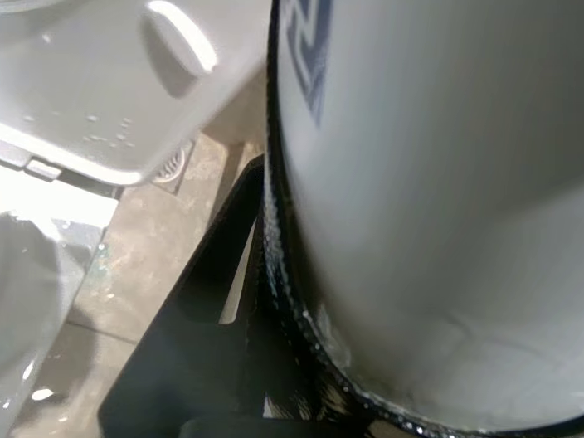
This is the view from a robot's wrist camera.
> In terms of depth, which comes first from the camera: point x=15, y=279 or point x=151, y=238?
Point x=15, y=279
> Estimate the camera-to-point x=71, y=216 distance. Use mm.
396 millimeters
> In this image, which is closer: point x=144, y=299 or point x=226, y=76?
Point x=226, y=76
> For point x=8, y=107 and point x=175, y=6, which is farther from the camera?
Point x=8, y=107
